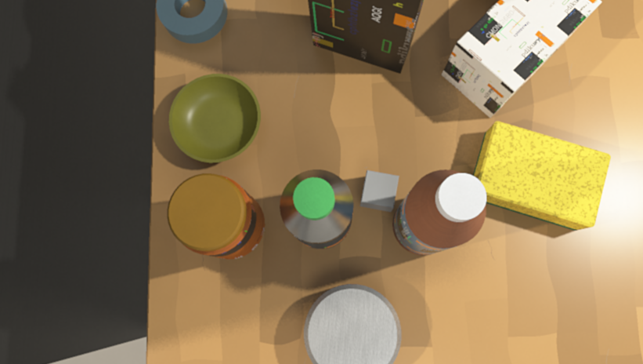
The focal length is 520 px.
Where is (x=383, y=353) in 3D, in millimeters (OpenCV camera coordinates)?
(53, 146, 448)

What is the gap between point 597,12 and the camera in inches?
21.09

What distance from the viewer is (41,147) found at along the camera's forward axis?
86.5 cm

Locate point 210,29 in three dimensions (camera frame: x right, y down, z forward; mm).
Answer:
(-112, -154, 532)

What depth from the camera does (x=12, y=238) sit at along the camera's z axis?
78.1 cm

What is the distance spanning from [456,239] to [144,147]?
3.633 ft

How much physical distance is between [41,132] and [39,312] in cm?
29.3

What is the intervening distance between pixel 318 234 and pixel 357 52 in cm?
20.6

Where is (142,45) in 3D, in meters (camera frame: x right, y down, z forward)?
(-0.457, -0.350, 1.347)

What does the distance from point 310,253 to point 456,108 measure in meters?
0.204

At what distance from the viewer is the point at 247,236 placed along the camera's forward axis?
1.436 ft

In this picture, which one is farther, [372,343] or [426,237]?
[372,343]

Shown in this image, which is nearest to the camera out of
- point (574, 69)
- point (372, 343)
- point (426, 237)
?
point (426, 237)

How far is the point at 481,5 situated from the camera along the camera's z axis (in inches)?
21.35

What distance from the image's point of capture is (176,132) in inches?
20.09

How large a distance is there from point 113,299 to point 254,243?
0.761 metres

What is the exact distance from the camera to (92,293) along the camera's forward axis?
1.019m

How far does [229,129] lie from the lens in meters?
0.524

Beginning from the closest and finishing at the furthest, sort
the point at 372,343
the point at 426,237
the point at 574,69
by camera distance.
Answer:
the point at 426,237
the point at 372,343
the point at 574,69

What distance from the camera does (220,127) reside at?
524 millimetres

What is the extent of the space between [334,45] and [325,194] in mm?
203
